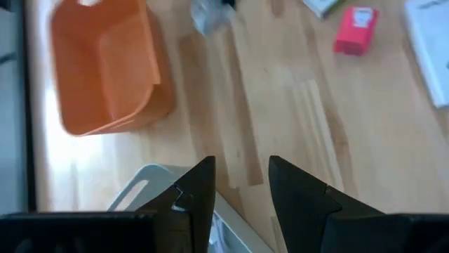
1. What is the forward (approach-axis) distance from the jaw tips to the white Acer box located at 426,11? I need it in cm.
16.5 cm
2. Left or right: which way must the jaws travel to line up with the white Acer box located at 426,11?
right
